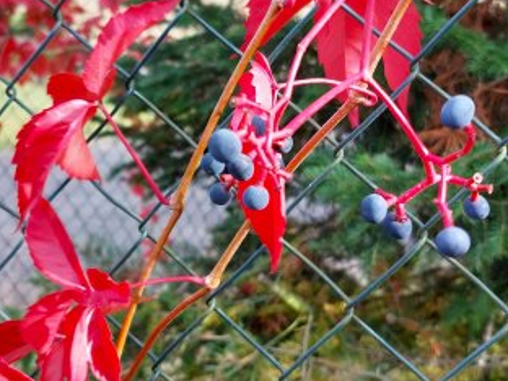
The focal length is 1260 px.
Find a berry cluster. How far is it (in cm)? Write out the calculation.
Position in the image: (440, 179)
Edges: (406, 241), (476, 105)
Size in the image = √((476 - 406)² + (241 - 105)²) = 153 px
Physical size ≈ 4.6 cm
Distance from the camera = focal length × physical size / size in the image = 1260 × 4.6 / 153 = 37.9 cm
